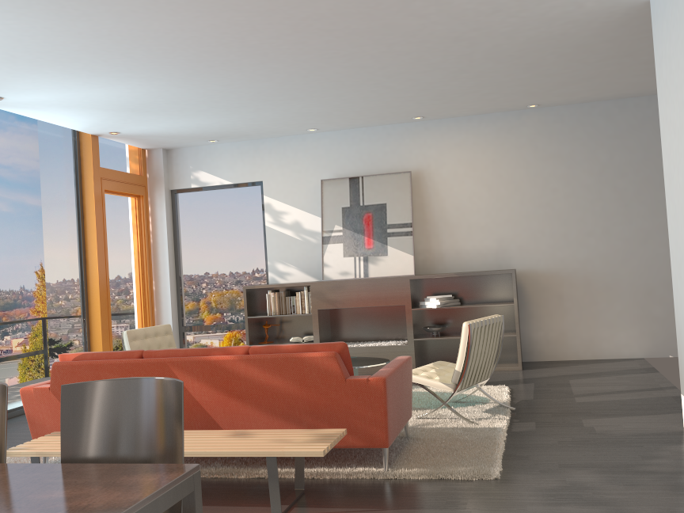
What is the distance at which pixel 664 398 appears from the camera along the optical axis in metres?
6.06

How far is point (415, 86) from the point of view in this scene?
7.26 m

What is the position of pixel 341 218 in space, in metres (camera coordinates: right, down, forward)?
(0.00, -0.49, 9.10)

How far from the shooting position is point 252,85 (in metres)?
6.83

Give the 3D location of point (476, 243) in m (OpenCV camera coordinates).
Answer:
(1.71, -0.17, 8.88)

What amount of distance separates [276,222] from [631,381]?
16.1 feet

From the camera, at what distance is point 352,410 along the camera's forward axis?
14.3ft

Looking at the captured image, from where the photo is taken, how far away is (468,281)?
8.75 metres

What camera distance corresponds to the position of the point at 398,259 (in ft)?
28.9

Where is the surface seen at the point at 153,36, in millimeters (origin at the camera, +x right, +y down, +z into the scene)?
(-1413, -1658, 5288)

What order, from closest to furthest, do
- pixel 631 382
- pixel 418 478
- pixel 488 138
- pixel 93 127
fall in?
pixel 418 478 < pixel 631 382 < pixel 93 127 < pixel 488 138

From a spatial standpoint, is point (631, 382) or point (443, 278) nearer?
point (631, 382)

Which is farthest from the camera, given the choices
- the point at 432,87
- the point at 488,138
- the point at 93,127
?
the point at 488,138

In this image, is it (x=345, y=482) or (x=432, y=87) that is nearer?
(x=345, y=482)

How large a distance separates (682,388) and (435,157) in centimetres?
476

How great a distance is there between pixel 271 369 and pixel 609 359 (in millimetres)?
5441

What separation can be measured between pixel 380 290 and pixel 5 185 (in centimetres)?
429

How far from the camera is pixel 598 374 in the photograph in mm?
7487

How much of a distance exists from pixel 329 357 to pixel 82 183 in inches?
219

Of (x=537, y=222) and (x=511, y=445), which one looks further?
(x=537, y=222)

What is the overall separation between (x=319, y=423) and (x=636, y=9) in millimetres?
3896

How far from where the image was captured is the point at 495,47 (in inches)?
238

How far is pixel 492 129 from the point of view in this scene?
8817 millimetres
